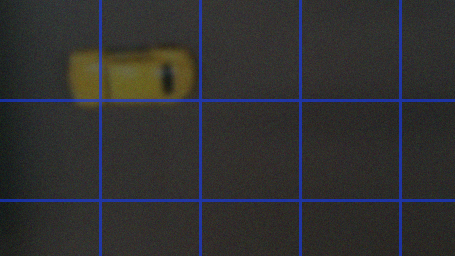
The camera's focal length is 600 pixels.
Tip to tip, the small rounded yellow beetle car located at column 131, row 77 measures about 4.1 inches.
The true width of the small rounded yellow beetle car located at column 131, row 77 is 1.8 inches.
